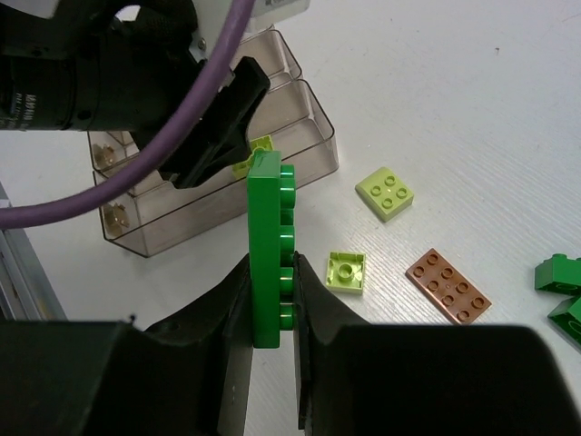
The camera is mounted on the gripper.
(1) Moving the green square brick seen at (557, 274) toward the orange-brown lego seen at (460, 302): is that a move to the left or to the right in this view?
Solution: Left.
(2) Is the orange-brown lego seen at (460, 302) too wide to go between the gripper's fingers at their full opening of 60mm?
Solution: No.
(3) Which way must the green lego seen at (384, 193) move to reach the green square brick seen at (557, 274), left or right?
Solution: Right.
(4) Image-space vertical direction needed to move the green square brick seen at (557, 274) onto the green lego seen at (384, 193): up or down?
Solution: Up.
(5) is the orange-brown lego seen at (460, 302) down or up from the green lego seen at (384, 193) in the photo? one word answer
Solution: Down.
